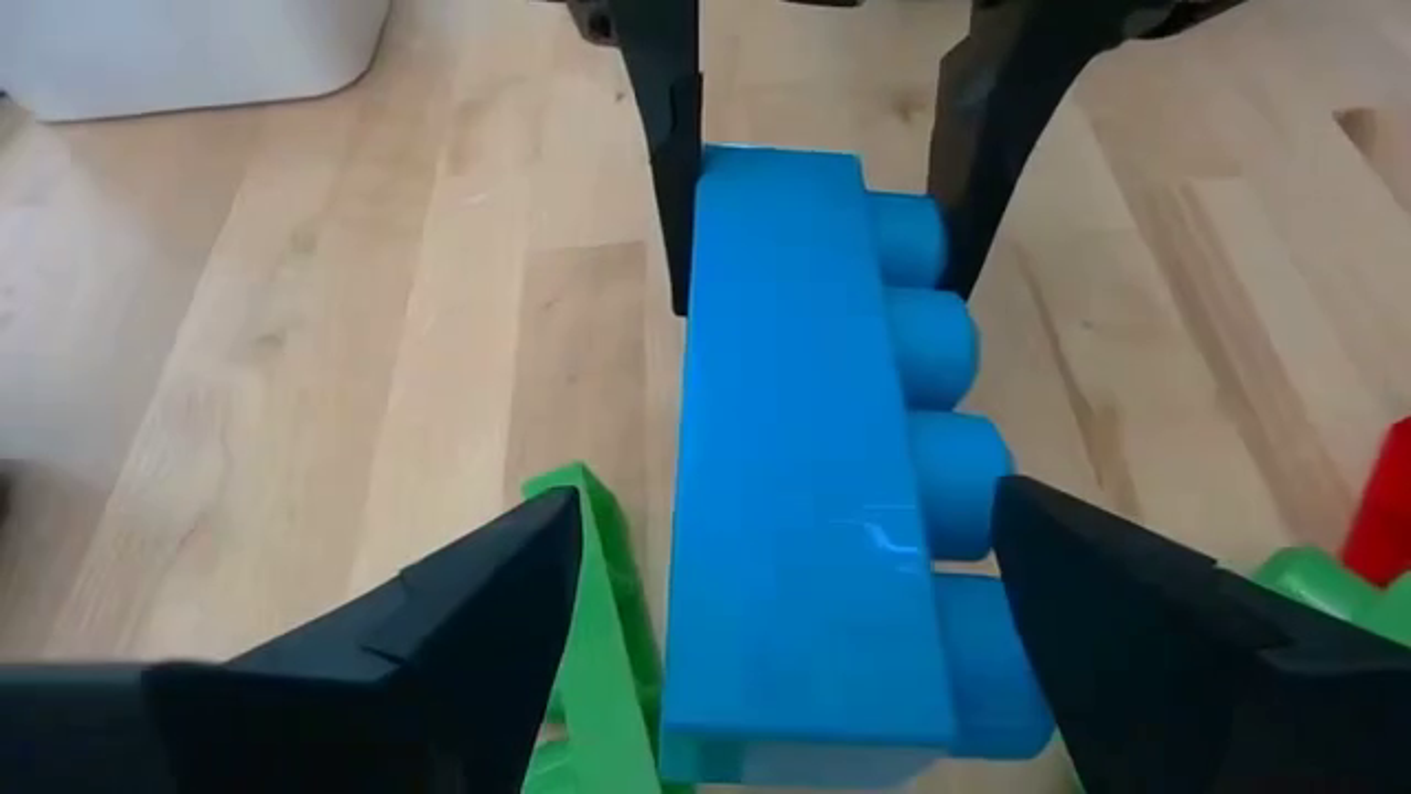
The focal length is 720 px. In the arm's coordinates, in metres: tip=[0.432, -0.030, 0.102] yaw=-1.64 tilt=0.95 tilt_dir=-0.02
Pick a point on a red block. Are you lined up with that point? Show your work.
Red block: at (1374, 541)
Spot straight below the gripper: (777, 529)
Gap right in the picture: about 0.164 m
Gap up in the picture: about 0.031 m
Picture right, in the arm's axes = (cos(yaw), sin(yaw)) = (cos(-1.64), sin(-1.64)) = (-0.069, -0.998)
Picture up, in the arm's axes = (-sin(yaw), cos(yaw)) = (0.998, -0.069)
Move = gap right * picture right + gap up * picture up = 0.164 * (-0.069, -0.998) + 0.031 * (0.998, -0.069) = (0.020, -0.166) m
New position = tip + move = (0.432, -0.030) + (0.020, -0.166) = (0.452, -0.196) m
Length of the move = sqrt(0.020^2 + (-0.166)^2) = 0.167 m
Lined up (within 0.02 m)? 0.167 >= 0.02, so no
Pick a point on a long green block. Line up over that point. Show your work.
Long green block: at (596, 759)
Spot straight below the gripper: (777, 529)
Gap right in the picture: about -0.042 m
Gap up in the picture: about -0.021 m
Picture right, in the arm's axes = (cos(yaw), sin(yaw)) = (cos(-1.64), sin(-1.64)) = (-0.069, -0.998)
Picture up, in the arm's axes = (-sin(yaw), cos(yaw)) = (0.998, -0.069)
Move = gap right * picture right + gap up * picture up = -0.042 * (-0.069, -0.998) + (-0.021) * (0.998, -0.069) = (-0.018, 0.043) m
New position = tip + move = (0.432, -0.030) + (-0.018, 0.043) = (0.414, 0.013) m
Length of the move = sqrt((-0.018)^2 + 0.043^2) = 0.047 m
Lined up before the move (within 0.02 m)? 0.047 >= 0.02, so no
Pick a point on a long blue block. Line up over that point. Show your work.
Long blue block: at (841, 682)
Spot straight below the gripper: (777, 529)
Gap right in the picture: about 0.006 m
Gap up in the picture: about -0.027 m
Picture right, in the arm's axes = (cos(yaw), sin(yaw)) = (cos(-1.64), sin(-1.64)) = (-0.069, -0.998)
Picture up, in the arm's axes = (-sin(yaw), cos(yaw)) = (0.998, -0.069)
Move = gap right * picture right + gap up * picture up = 0.006 * (-0.069, -0.998) + (-0.027) * (0.998, -0.069) = (-0.027, -0.004) m
New position = tip + move = (0.432, -0.030) + (-0.027, -0.004) = (0.405, -0.034) m
Length of the move = sqrt((-0.027)^2 + (-0.004)^2) = 0.027 m
Lined up before the move (within 0.02 m)? 0.027 >= 0.02, so no
